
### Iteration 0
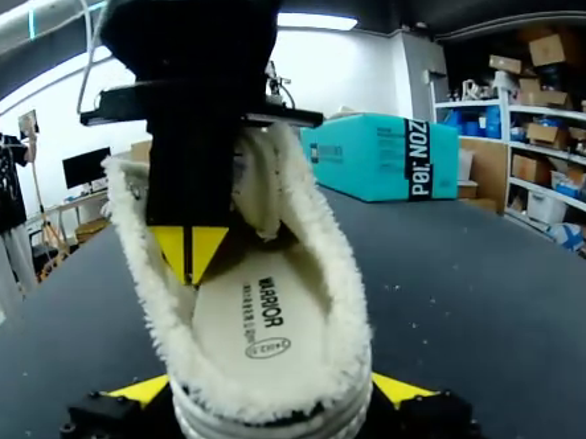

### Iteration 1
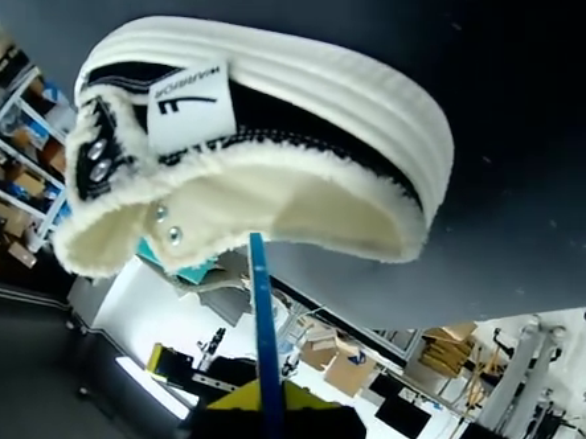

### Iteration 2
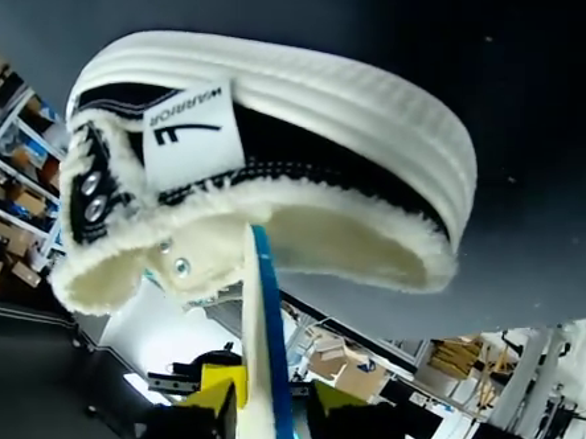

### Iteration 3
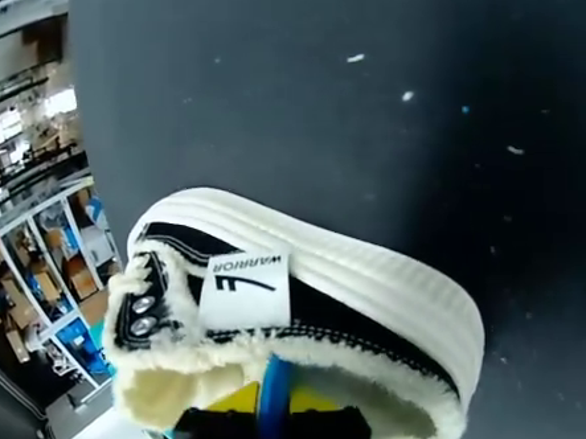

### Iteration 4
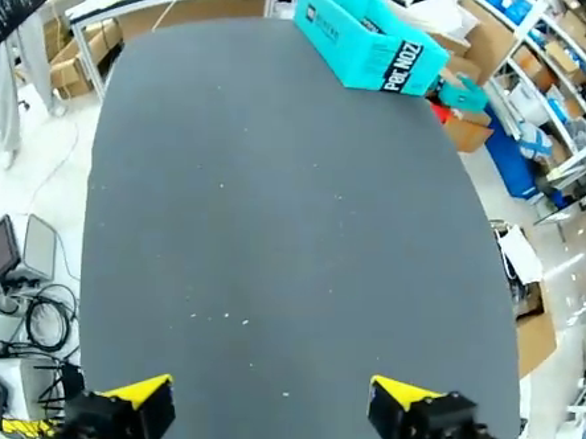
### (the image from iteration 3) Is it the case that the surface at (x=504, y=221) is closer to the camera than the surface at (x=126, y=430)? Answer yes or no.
yes

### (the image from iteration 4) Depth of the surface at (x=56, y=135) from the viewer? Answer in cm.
123.6

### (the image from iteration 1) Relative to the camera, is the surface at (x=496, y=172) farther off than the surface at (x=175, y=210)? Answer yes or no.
no

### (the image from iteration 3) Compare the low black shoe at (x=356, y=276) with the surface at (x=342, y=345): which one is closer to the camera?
surface at (x=342, y=345)

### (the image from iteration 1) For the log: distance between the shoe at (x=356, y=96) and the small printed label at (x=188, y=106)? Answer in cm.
5.9

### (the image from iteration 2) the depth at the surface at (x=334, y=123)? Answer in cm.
8.0

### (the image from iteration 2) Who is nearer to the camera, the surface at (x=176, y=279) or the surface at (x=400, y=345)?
surface at (x=176, y=279)

